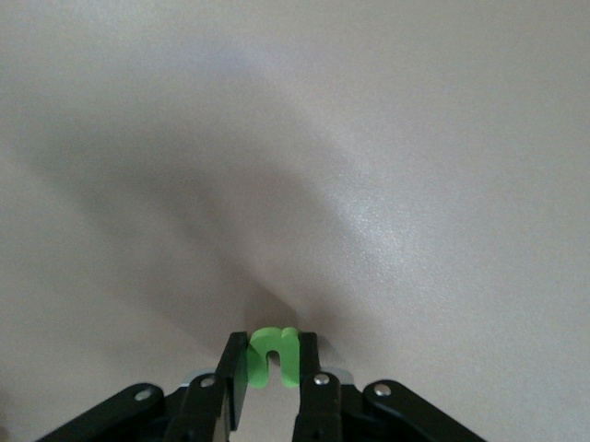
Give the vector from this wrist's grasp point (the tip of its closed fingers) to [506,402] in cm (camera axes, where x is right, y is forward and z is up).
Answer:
(11.1, 0.4, -2.6)

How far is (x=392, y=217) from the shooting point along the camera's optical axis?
0.16 metres

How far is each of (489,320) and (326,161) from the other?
4.14 inches

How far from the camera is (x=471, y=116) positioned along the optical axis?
155 millimetres

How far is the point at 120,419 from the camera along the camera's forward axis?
9.8 centimetres

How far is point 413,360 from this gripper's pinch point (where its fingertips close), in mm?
65

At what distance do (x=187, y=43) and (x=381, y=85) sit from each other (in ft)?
0.28

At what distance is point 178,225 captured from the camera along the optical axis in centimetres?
15.5

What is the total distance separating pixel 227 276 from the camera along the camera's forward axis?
158 mm

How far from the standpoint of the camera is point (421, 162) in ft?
0.51

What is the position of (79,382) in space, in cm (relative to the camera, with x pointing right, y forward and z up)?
(-9.8, 16.0, -7.3)

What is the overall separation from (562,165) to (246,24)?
15.2 centimetres

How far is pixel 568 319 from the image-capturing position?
16.5cm

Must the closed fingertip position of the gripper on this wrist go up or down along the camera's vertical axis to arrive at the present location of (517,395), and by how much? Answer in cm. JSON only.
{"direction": "down", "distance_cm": 2.3}

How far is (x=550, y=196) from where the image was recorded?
0.16 m

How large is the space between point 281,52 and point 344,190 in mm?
64

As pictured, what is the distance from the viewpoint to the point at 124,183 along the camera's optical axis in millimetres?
153

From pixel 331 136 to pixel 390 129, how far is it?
2.6 cm

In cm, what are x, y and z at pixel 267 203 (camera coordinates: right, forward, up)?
(-1.3, 15.6, 0.9)

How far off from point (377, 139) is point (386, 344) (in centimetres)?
9.3

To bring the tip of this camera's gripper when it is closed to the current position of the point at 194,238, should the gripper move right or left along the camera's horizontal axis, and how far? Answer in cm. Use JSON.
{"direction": "left", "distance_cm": 3.4}

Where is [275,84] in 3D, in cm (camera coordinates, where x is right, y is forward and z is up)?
(-0.9, 15.1, 5.9)
